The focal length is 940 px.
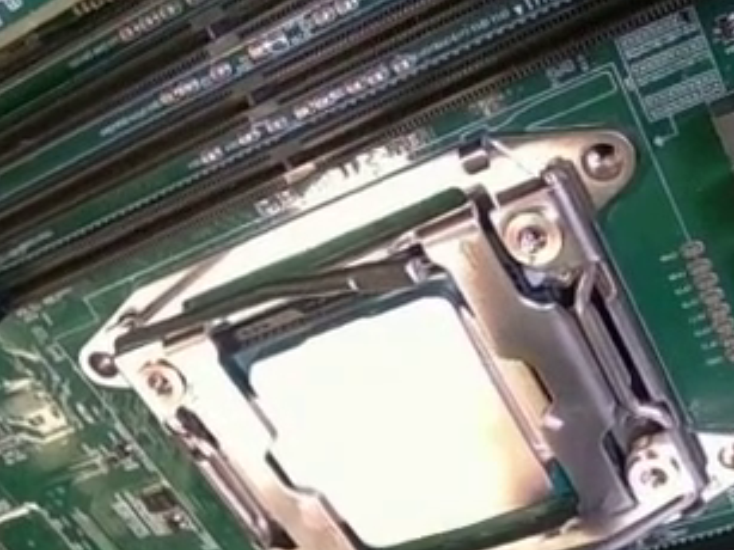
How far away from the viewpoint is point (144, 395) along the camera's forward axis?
0.166 meters

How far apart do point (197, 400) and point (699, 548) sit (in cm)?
9.0

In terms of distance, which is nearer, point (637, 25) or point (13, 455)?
point (637, 25)

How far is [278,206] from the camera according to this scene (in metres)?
0.147

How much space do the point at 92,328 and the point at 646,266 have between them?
0.095 metres

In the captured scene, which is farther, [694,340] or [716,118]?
[694,340]

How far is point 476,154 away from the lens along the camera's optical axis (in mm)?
134

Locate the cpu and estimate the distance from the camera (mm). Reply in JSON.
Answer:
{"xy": [405, 419], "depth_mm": 152}

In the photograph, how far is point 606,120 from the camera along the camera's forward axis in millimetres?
129

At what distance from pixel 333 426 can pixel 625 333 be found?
50 millimetres

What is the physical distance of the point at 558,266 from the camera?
136mm

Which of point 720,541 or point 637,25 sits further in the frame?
point 720,541

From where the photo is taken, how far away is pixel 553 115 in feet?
0.427

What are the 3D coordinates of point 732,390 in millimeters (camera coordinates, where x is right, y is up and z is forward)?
(58, -18, 143)

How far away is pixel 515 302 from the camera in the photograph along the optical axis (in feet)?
0.451

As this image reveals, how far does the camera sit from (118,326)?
0.544 ft

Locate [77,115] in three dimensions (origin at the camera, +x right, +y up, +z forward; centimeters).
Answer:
(-4.2, 2.3, 14.7)

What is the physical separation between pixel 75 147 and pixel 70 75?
11mm
